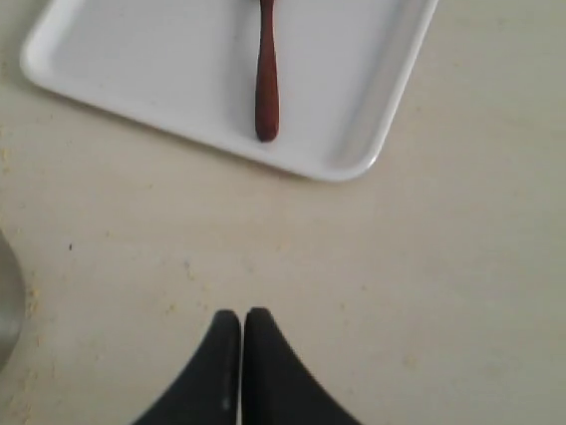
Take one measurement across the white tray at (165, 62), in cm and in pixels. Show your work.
Real span ≈ 24.1 cm
Edges: (45, 87), (404, 87)
Span in pixels = 404 − 45 = 359 px
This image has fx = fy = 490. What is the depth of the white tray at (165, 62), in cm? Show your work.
Depth = focal length × real span / span in pixels = 490 × 24.1 / 359 = 32.9 cm
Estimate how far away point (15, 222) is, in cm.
32.4
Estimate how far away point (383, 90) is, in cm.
31.9
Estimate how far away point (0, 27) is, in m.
0.376
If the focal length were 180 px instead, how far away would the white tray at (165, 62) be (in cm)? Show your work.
Depth = focal length × real span / span in pixels = 180 × 24.1 / 359 = 12.1 cm
